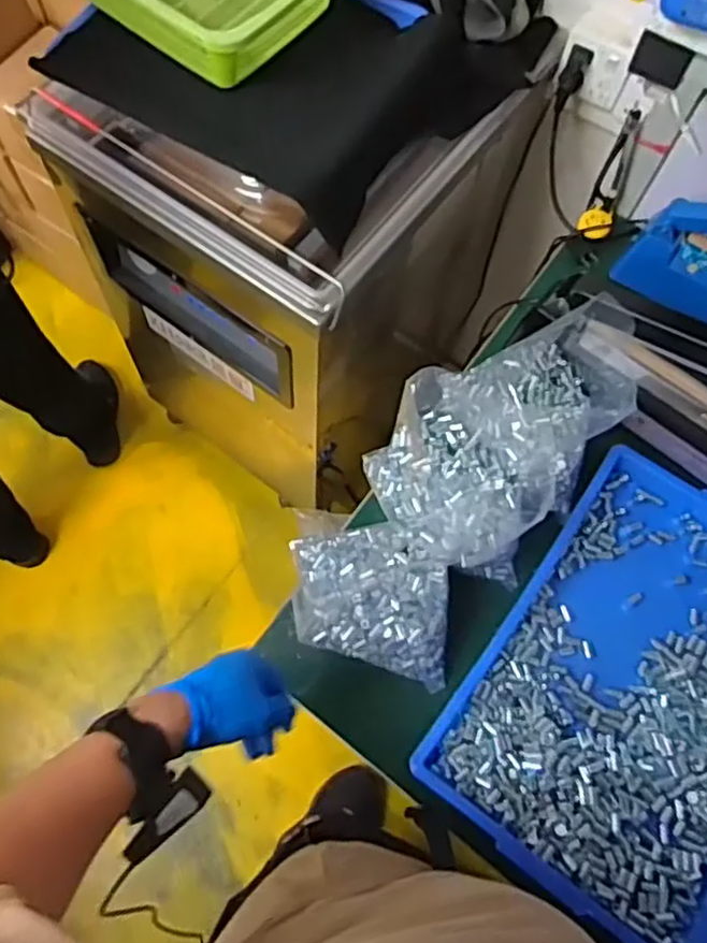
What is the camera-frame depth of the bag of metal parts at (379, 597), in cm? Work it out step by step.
Edges: (387, 522), (387, 672)
True span across the view ≈ 15.5 cm
Span in the image = 672 − 522 = 150 px
Focal length ≈ 730 px
Depth = focal length × true span ÷ span in the image = 730 × 15.5 ÷ 150 = 75.4 cm
